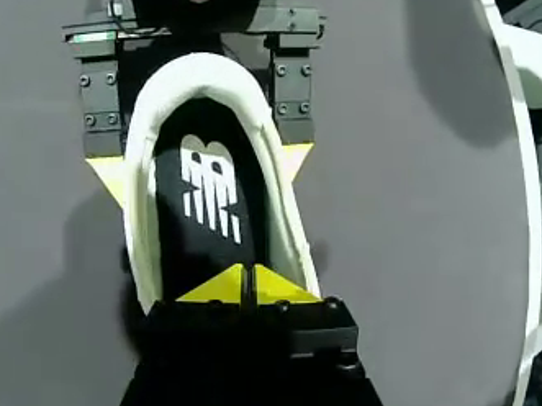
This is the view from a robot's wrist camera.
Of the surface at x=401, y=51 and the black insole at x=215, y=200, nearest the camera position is the black insole at x=215, y=200.
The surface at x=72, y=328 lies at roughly 20.4 centimeters from the camera.
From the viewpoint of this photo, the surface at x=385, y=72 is 26.2 centimeters away.
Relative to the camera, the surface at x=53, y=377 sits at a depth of 19.8 centimeters.
